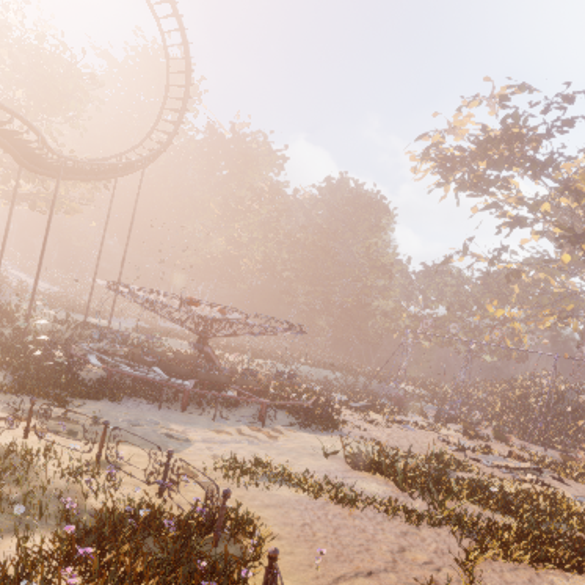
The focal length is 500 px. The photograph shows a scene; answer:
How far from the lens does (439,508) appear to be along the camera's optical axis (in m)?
12.3

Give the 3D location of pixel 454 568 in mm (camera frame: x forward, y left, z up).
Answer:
(8694, -2890, -4996)

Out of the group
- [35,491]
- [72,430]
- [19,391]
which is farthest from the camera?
[19,391]

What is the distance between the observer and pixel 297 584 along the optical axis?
7245mm

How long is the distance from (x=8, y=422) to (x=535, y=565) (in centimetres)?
1200

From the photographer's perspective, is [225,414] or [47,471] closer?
[47,471]

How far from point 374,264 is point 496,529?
2552 inches

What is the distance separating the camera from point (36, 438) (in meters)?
11.3

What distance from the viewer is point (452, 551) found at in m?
10.0

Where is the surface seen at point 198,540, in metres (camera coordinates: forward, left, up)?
(8.00, 1.58, -4.17)

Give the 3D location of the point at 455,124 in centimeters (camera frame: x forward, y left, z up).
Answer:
(4141, -1281, 1298)

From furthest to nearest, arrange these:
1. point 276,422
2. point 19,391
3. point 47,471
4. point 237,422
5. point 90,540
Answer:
point 276,422 > point 237,422 > point 19,391 > point 47,471 > point 90,540

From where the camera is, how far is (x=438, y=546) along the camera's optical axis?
10.1 meters

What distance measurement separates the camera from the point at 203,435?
1531cm

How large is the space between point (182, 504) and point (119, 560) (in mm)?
3205

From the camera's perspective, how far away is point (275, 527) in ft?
30.4

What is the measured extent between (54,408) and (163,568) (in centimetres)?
977

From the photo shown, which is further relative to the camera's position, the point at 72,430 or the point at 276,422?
the point at 276,422

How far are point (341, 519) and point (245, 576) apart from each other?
442 cm

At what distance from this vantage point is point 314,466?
14372mm

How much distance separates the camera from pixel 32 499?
8060mm

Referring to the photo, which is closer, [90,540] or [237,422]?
[90,540]

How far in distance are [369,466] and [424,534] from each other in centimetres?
427
